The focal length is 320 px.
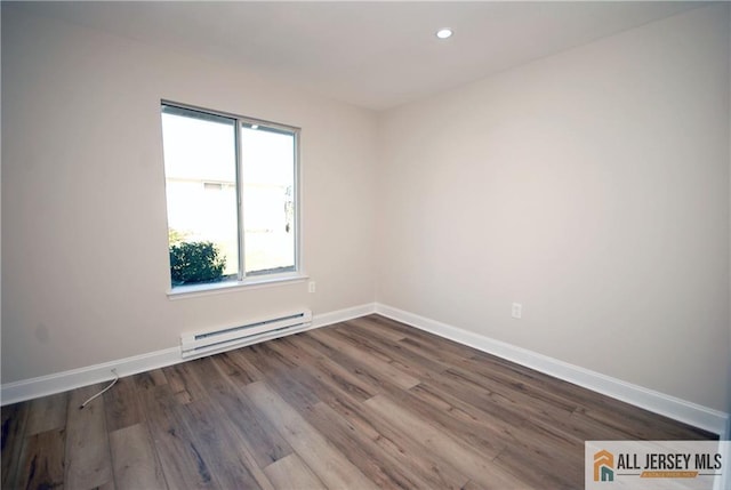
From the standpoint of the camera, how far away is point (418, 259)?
362cm

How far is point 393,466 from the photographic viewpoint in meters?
1.61

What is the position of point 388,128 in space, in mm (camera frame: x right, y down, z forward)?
(286, -1423, 3863)

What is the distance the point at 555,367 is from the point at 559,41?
96.6 inches

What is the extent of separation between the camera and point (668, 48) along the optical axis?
6.44 ft

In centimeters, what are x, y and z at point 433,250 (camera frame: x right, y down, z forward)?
(74, 6, 345)

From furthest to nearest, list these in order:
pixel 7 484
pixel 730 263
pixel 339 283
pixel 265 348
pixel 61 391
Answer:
pixel 339 283, pixel 265 348, pixel 61 391, pixel 730 263, pixel 7 484

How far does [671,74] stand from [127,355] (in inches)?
167

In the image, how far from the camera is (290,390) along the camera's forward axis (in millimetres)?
2303

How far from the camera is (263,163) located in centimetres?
323

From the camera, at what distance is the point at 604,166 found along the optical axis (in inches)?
87.9

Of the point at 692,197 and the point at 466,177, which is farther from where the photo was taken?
the point at 466,177

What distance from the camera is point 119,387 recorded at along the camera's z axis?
229cm

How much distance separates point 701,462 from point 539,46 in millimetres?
2749

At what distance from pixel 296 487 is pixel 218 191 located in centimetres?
245

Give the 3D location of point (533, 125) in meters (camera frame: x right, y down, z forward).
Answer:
(1.38, -0.98, 2.58)

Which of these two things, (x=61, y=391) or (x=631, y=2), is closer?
(x=631, y=2)

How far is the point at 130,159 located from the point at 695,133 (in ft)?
12.5

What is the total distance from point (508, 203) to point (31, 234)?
3547mm

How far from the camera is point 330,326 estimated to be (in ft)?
12.0

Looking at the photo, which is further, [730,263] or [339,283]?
[339,283]

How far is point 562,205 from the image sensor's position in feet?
8.05

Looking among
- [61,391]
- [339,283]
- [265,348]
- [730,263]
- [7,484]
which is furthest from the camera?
[339,283]
